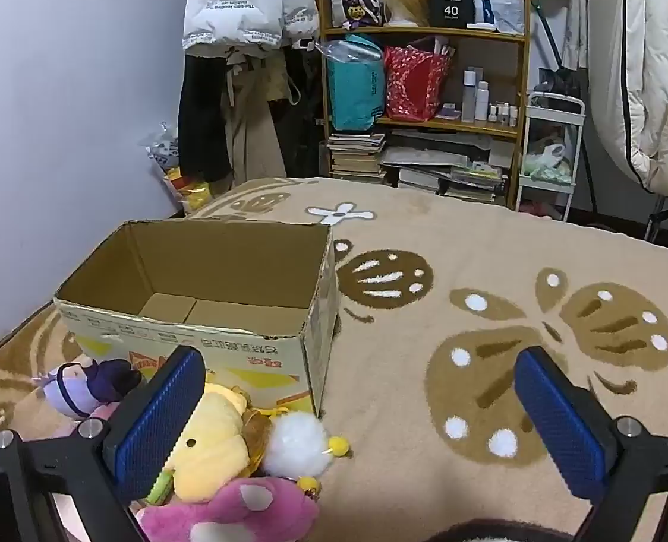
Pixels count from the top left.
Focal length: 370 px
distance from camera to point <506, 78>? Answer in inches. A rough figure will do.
44 in.
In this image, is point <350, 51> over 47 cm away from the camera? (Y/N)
Y.
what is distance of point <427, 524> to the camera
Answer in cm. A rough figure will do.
21 cm.
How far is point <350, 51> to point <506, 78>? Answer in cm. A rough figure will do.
59 cm.
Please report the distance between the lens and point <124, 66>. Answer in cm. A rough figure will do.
101 cm.
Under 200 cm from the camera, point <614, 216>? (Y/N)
Y.
